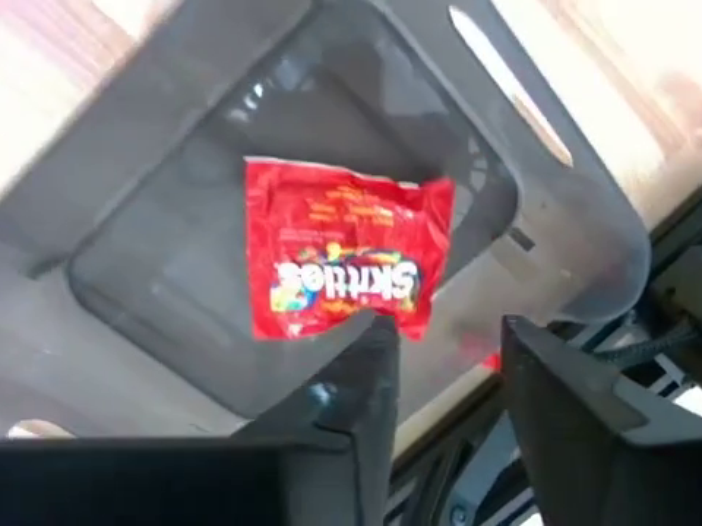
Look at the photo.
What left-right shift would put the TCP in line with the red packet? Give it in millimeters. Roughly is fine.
37 to the left
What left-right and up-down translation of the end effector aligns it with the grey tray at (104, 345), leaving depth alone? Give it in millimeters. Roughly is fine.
152 to the left / 55 down
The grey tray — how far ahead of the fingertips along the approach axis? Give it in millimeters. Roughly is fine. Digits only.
91
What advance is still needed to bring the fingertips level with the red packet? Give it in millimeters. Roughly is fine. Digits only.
83
